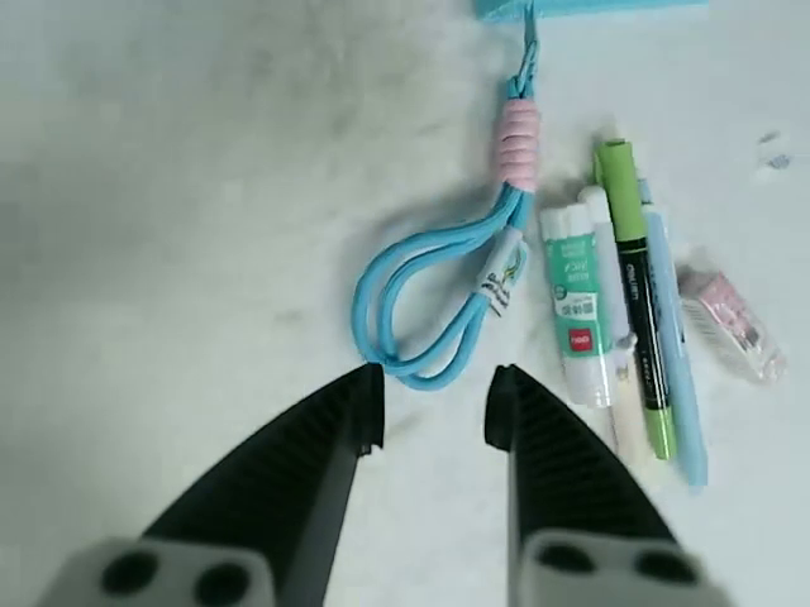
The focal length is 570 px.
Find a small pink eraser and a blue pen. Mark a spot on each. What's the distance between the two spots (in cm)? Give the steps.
Small pink eraser: at (728, 323), depth ≈ 25.9 cm
Blue pen: at (671, 342), depth ≈ 24.7 cm
Offset in the image plane ≈ 3.2 cm
Depth offset = 25.9 - 24.7 = 1.2 cm
Straight-line distance = √(offset in the image plane² + depth offset²) = √(3.2² + 1.2²) = 3.4 cm
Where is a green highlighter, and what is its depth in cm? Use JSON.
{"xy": [634, 278], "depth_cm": 23.9}
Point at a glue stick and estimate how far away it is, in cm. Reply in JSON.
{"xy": [576, 305], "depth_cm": 22.5}
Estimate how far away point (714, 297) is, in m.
0.255
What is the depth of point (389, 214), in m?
0.216
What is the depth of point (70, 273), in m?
0.187
